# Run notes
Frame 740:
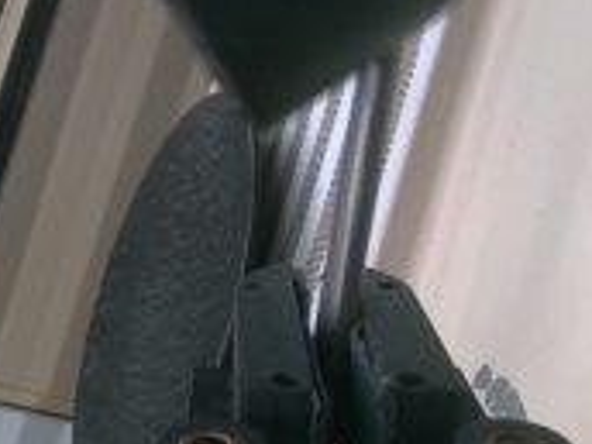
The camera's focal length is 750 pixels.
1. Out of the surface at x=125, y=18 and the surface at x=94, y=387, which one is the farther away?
The surface at x=125, y=18.
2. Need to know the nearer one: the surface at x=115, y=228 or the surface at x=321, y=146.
The surface at x=321, y=146.
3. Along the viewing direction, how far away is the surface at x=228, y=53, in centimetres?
6.6 centimetres.
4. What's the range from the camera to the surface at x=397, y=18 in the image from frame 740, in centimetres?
7.0 centimetres.
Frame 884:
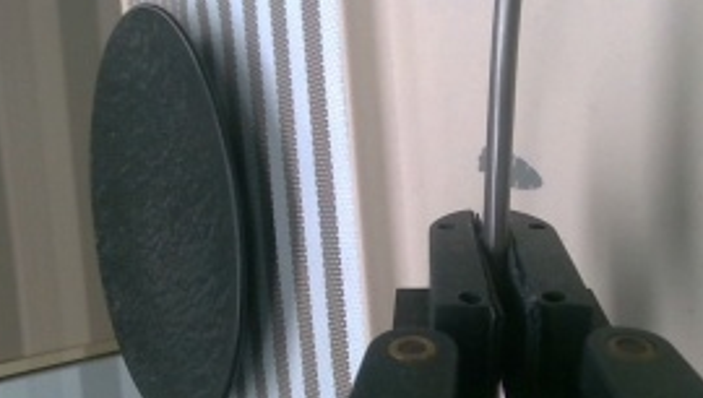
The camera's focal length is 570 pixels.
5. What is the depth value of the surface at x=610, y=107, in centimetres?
11.4 centimetres.
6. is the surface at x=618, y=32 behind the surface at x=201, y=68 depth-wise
No.
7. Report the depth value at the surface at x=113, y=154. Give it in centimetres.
35.5 centimetres.
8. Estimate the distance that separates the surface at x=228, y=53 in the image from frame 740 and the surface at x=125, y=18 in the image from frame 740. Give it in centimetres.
147.1 centimetres.
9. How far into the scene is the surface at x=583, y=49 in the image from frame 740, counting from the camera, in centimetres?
18.5 centimetres.
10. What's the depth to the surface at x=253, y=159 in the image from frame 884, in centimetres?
25.0 centimetres.
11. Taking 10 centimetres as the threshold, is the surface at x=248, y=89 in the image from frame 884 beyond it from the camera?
Yes.
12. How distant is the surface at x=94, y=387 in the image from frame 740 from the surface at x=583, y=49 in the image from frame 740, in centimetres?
30.8 centimetres.
